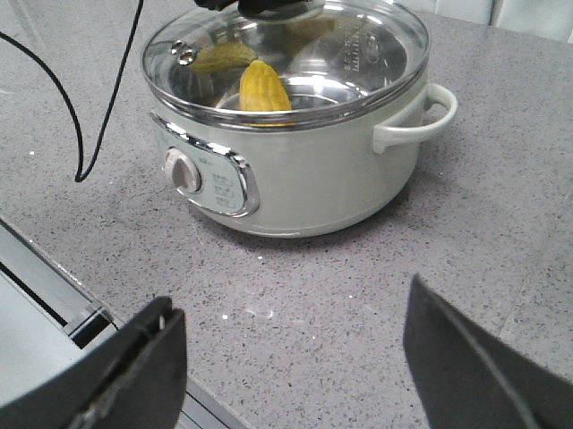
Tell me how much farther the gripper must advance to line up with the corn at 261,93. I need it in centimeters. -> 32.1 cm or so.
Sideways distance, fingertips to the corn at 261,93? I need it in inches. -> From here, 1.0 in left.
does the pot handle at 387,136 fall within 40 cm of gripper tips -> Yes
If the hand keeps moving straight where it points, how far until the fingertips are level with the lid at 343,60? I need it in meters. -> 0.387 m or so.
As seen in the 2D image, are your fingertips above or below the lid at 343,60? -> In the 2D image, the fingertips are below the lid at 343,60.
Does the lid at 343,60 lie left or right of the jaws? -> Going by the photo, right.
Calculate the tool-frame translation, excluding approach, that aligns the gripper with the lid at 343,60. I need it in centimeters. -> You'd move 5.6 cm right and 5.0 cm up.
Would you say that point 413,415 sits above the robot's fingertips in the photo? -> No.
